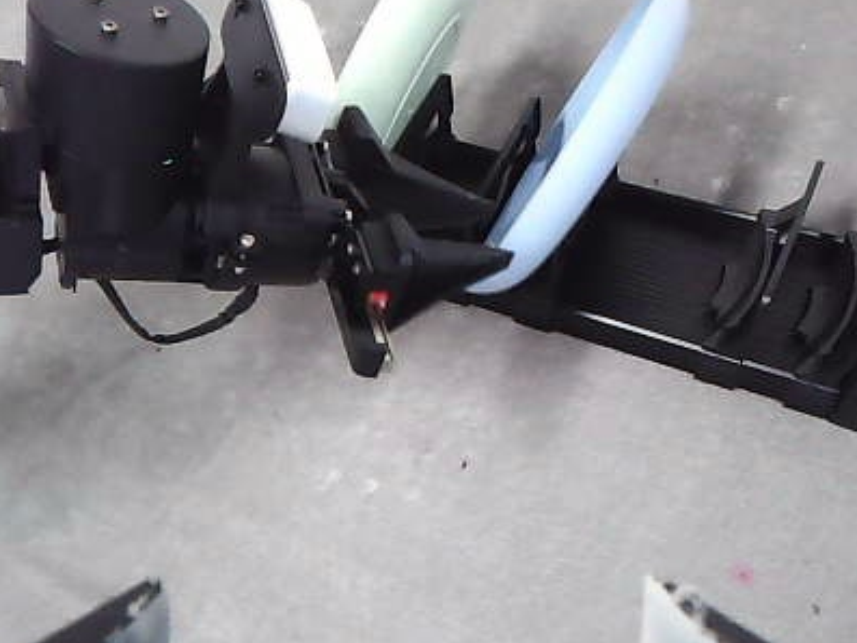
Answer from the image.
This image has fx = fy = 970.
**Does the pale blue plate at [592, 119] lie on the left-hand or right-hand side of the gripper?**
right

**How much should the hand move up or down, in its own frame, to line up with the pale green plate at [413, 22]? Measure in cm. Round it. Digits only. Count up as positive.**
8

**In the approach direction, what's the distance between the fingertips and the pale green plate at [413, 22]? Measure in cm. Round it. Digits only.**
39

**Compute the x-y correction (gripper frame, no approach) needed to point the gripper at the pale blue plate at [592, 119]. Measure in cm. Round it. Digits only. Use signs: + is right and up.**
8, 4

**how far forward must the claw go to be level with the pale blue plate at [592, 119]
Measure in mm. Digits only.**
346

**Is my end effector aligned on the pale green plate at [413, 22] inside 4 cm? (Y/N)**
N

